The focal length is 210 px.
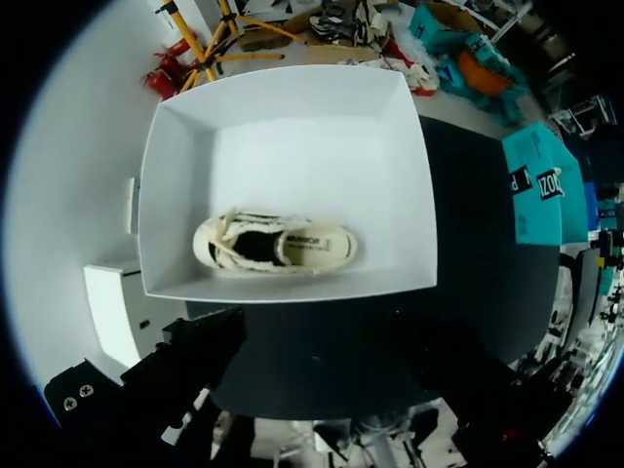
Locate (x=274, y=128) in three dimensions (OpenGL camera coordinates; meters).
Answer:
(-0.081, 0.208, -0.340)

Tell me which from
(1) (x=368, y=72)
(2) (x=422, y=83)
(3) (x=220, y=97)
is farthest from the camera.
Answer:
(2) (x=422, y=83)

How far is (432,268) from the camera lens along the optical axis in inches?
8.25

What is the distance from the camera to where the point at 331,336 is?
345 mm

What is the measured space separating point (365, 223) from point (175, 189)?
0.33 metres

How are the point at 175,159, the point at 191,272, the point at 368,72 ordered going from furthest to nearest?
1. the point at 191,272
2. the point at 175,159
3. the point at 368,72

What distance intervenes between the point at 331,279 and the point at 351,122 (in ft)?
0.94

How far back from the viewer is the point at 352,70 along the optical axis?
208 millimetres

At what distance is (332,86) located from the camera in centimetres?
24.9

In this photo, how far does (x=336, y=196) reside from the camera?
0.34 meters

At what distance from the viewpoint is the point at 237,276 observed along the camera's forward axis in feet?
1.11

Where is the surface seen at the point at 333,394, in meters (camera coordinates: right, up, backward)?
(0.034, -0.330, -0.348)

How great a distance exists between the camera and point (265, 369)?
345 mm

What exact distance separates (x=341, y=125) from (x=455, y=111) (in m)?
1.51

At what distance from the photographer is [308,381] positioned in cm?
34.7

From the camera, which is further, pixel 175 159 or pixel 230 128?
pixel 230 128

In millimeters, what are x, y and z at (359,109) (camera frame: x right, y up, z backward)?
(75, 235, -316)

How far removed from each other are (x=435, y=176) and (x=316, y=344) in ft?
1.29

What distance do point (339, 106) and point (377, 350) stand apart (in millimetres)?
457

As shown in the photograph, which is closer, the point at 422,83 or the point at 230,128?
the point at 230,128

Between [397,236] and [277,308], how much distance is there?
23.9cm

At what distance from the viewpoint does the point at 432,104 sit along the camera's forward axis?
1.11 m

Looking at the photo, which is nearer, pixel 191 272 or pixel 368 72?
pixel 368 72
